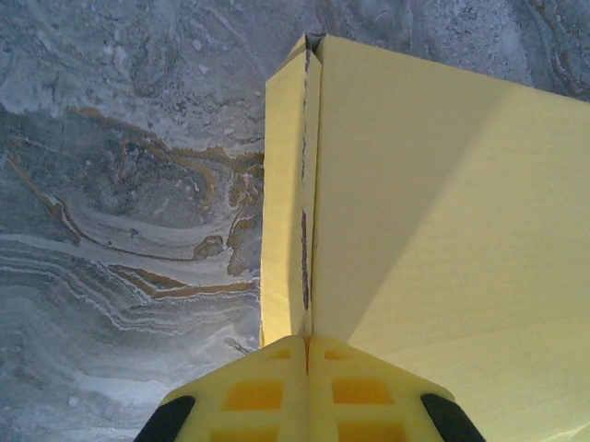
the depth at point (161, 238)?
A. 10.7 centimeters B. 49.0 centimeters C. 22.9 centimeters
Answer:
A.
Does the box seen at (442, 230) fall at a range of less than 20 centimeters from the camera?
A. No B. Yes
Answer:
B.
Please report the distance between the lens and point (206, 244).
A. 43.7 centimeters B. 5.7 centimeters C. 11.3 centimeters D. 22.2 centimeters
Answer:
C.
Point (369, 104) is how far from the camera?
A. 6.3 centimeters B. 9.9 centimeters
Answer:
B.
